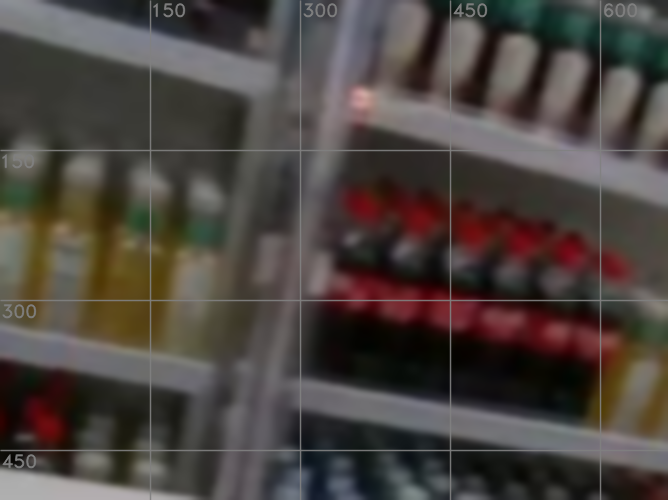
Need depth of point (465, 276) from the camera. 117.6 centimeters
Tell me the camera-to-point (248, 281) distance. 103.8 centimeters
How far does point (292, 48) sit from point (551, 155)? 35.5 centimeters
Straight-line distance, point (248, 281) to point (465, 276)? 30.2 centimeters
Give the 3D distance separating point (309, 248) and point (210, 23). 30.7 centimeters
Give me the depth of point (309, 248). 98.1 centimeters
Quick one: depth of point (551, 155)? 115.5 centimeters
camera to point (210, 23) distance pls 108.5 centimeters
